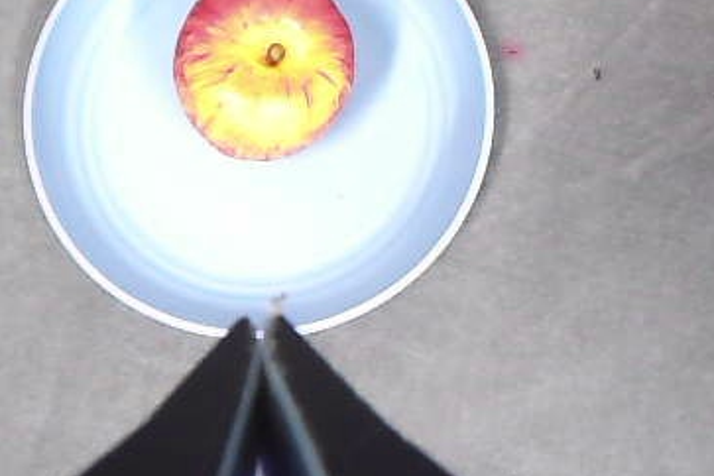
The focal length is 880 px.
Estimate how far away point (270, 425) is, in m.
0.110
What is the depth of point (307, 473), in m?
0.089
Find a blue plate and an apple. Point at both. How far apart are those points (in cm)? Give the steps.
Blue plate: at (203, 238), depth ≈ 38.8 cm
Apple: at (264, 48), depth ≈ 33.6 cm
Difference in the image plane ≈ 8.1 cm
Depth difference = 38.8 - 33.6 = 5.2 cm
Distance = √(difference in the image plane² + depth difference²) = √(8.1² + 5.2²) = 9.6 cm
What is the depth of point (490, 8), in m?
0.403
